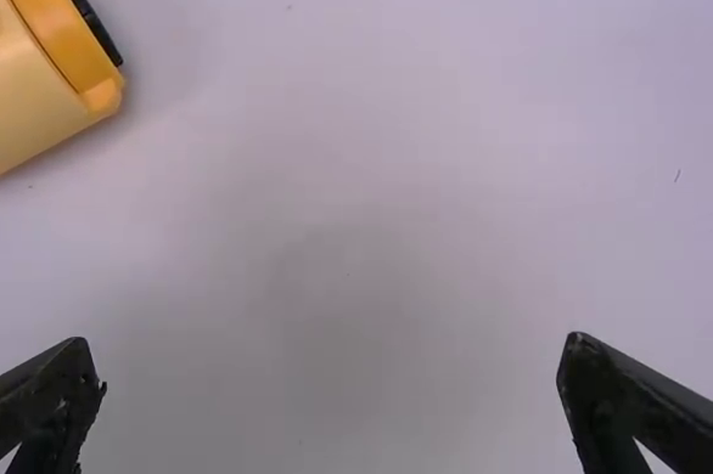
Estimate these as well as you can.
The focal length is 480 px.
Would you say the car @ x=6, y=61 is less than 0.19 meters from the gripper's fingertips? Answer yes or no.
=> Yes.
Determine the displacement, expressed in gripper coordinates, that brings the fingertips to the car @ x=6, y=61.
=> 0.073 meters left, then 0.052 meters up, then 0.039 meters forward.
